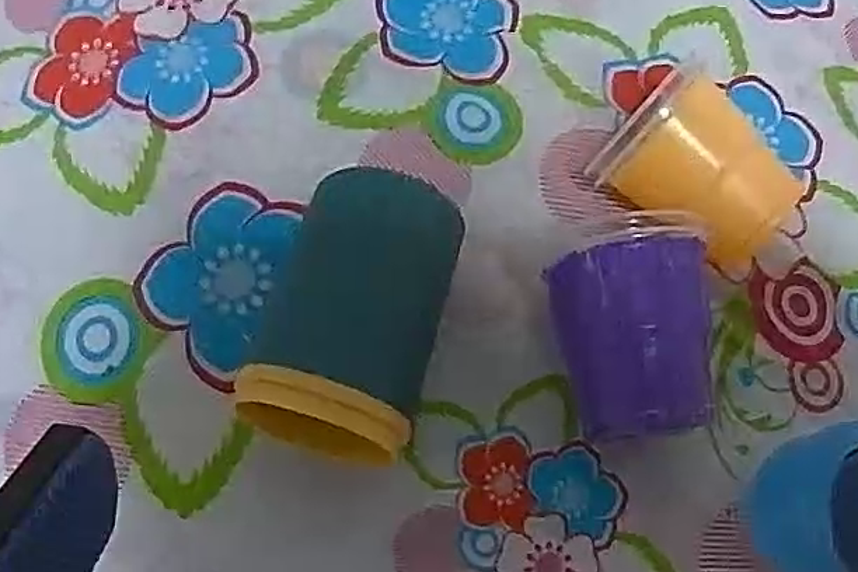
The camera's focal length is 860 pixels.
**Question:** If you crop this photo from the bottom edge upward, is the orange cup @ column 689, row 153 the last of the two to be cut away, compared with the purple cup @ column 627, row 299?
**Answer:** yes

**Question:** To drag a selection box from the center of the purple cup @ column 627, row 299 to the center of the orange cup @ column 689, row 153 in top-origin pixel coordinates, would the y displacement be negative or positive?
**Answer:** negative

